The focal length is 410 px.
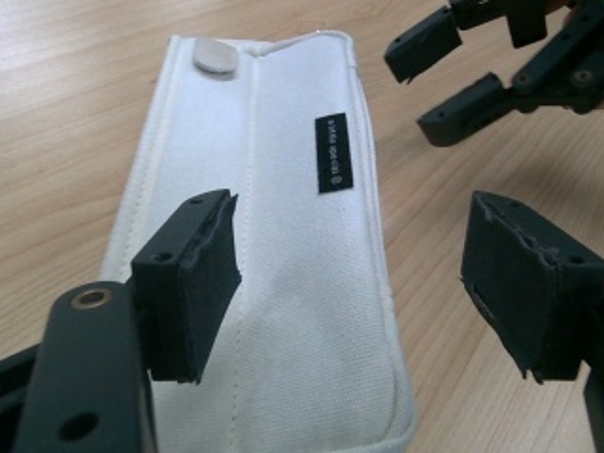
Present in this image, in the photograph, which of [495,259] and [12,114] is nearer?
[495,259]

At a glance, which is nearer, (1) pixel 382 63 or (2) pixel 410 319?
(2) pixel 410 319

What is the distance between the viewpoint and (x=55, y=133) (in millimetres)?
215

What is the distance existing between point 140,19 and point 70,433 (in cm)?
29.5

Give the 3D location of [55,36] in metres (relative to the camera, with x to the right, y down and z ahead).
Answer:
(-0.149, -0.115, 0.256)

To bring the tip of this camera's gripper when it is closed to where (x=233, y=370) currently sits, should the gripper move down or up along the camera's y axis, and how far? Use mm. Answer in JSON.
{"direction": "down", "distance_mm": 49}

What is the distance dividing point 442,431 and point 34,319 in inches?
6.67

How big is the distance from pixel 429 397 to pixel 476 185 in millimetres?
141

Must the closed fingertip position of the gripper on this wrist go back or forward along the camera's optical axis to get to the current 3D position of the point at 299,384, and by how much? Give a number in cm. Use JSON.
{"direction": "forward", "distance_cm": 3.1}

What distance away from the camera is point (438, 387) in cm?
17.7

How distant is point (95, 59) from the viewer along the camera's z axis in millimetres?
251

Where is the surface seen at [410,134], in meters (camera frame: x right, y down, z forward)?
(0.073, -0.061, 0.271)

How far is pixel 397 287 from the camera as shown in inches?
7.96

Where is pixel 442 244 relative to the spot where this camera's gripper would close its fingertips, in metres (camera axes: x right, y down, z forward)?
(0.062, 0.008, 0.112)

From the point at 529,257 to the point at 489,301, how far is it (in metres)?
0.02

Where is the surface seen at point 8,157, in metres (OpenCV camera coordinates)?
(-0.139, -0.033, 0.202)

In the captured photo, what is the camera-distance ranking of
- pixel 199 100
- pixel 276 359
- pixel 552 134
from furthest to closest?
pixel 552 134 > pixel 199 100 > pixel 276 359

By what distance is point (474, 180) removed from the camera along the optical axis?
258 millimetres

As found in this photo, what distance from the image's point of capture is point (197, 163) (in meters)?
0.20

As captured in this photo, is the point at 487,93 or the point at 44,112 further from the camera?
the point at 44,112

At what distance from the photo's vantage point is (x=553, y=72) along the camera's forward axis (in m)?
0.17

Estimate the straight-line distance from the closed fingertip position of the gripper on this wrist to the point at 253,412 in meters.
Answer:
0.07

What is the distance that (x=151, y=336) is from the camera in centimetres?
7.9

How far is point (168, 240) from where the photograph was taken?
8.4 centimetres

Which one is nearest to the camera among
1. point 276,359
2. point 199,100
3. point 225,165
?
point 276,359

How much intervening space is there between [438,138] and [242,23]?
188mm

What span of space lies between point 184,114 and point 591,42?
0.634 ft
